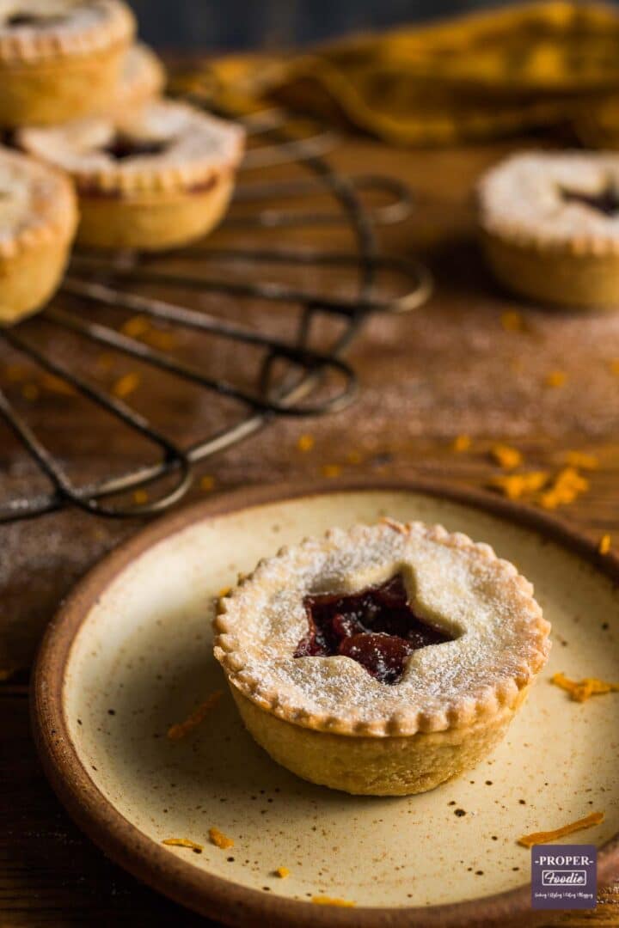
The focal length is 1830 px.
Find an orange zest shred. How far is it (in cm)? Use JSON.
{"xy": [560, 831], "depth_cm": 35.1}
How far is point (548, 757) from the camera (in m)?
0.371
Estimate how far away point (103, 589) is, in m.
0.402
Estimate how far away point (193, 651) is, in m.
0.402
